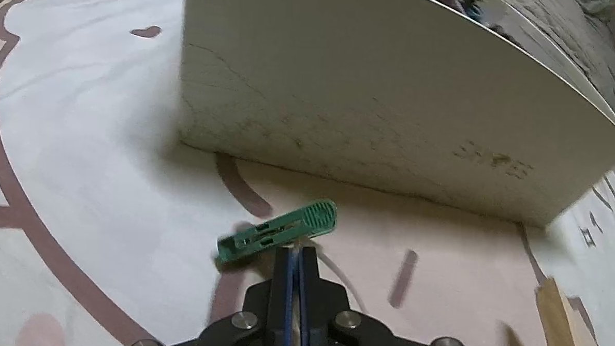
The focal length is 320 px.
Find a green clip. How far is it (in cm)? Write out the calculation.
Position in the image: (314, 220)
Edges: (218, 251), (335, 212)
Size in the image = sqrt((335 - 218)**2 + (251 - 212)**2) = 123 px
Actual size ~ 5.2 cm
Distance = focal length * actual size / size in the image = 320 * 5.2 / 123 = 13.5 cm
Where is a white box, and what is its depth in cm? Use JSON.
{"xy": [317, 66], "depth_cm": 12.7}
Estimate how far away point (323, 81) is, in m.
0.13
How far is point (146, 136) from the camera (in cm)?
16.0
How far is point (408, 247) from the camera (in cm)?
16.2
